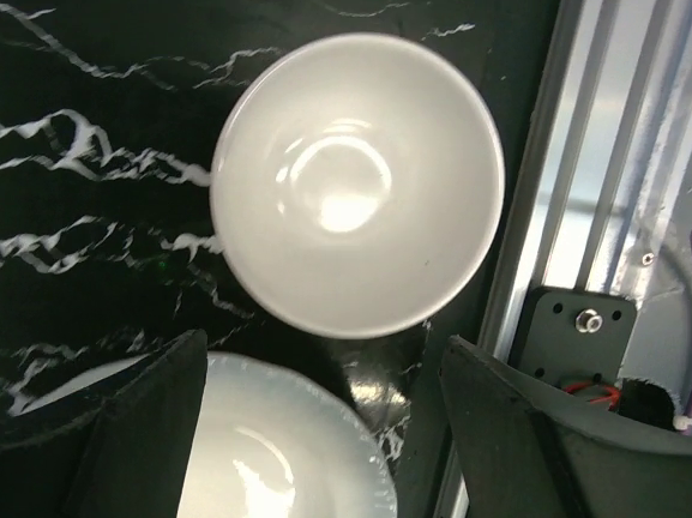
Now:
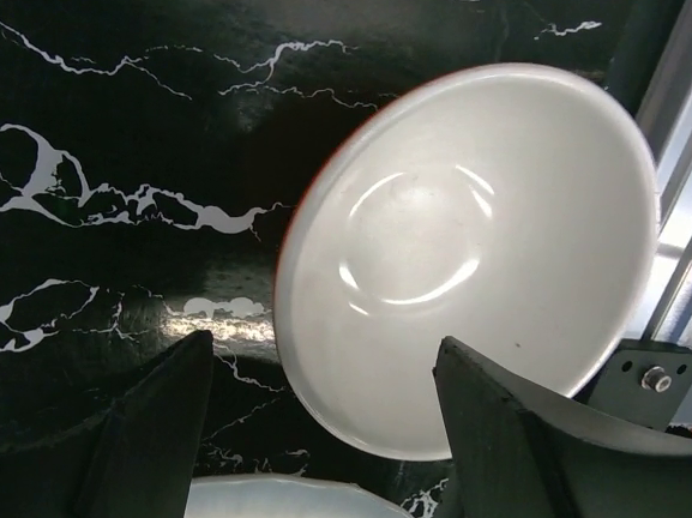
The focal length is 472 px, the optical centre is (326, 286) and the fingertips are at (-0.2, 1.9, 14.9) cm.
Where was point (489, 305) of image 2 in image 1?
[401, 231]
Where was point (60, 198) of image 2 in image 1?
[89, 160]
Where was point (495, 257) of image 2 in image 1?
[401, 194]
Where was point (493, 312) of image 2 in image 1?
[404, 237]
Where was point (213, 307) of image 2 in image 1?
[197, 241]
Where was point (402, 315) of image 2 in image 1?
[337, 241]
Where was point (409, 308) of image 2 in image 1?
[342, 236]
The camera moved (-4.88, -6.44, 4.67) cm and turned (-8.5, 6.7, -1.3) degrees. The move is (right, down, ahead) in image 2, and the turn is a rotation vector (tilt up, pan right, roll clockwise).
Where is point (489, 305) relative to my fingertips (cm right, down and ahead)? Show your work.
Match in image 1: (401, 231)
Lens distortion: small
Without the rotation = (401, 231) rotated by (8.5, -6.7, 1.3) degrees = (348, 160)
Shift in y = 160 - 305 = -145 px
Pixels from centre = 160 - 286 = -126 px
Depth = (focal length · move down - pixels from centre · move ahead) / shift = (472 · (-6.44) - (-126) · 4.67) / (-145) = (-3039.68 - (-588.42)) / (-145) = -2451.26 / (-145) = 16.9 cm
Right of the camera = (x - centre x) · depth / focal length = (489 - 326) · 16.9 / 472 = 5.8 cm
Down from the camera = (y - centre y) · depth / focal length = (305 - 286) · 16.9 / 472 = 0.7 cm
From the fingertips = (right, down, depth) - fingertips = (5.8, 0.7, 16.9) - (-0.2, 1.9, 14.9) = (6.0, -1.2, 2.0) cm
Between the fingers? no
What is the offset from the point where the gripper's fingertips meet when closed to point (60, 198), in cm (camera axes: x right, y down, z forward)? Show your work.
Match in image 1: (89, 160)
Lens distortion: small
Without the rotation = (89, 160) rotated by (8.5, -6.7, 1.3) degrees = (3, 62)
Shift in y = 62 - 198 = -136 px
Pixels from centre = 62 - 286 = -224 px
Depth = (focal length · move down - pixels from centre · move ahead) / shift = (472 · (-6.44) - (-224) · 4.67) / (-136) = (-3039.68 - (-1046.08)) / (-136) = -1993.6 / (-136) = 14.7 cm
Right of the camera = (x - centre x) · depth / focal length = (60 - 326) · 14.7 / 472 = -8.3 cm
Down from the camera = (y - centre y) · depth / focal length = (198 - 286) · 14.7 / 472 = -2.7 cm
From the fingertips = (right, down, depth) - fingertips = (-8.3, -2.7, 14.7) - (-0.2, 1.9, 14.9) = (-8.1, -4.6, -0.2) cm
Between the fingers? no
